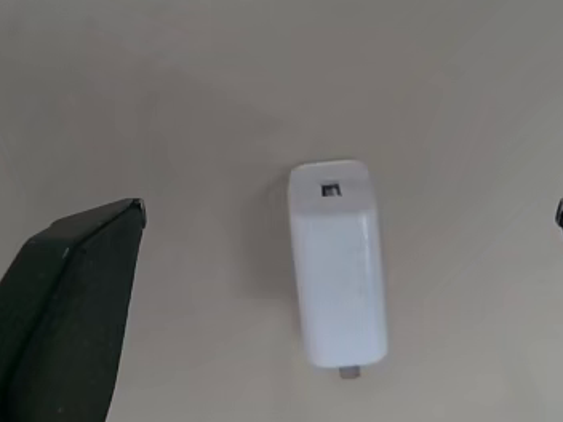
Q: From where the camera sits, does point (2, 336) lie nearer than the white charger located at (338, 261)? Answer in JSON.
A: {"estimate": true}
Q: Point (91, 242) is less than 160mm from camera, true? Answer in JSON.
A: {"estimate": true}
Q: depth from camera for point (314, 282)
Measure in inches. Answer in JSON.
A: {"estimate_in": 6.3}
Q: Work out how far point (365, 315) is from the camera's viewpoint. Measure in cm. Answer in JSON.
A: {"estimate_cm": 16.4}
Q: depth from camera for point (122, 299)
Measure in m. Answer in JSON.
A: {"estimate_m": 0.094}
